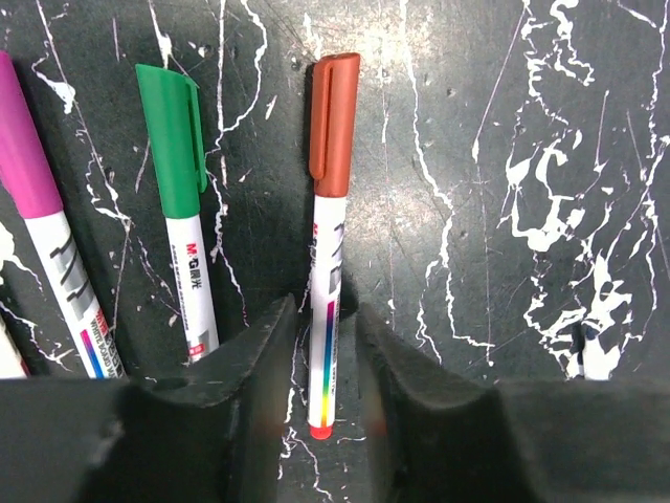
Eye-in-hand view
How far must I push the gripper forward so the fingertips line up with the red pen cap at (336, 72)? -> 2.9cm
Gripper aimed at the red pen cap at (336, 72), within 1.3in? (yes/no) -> no
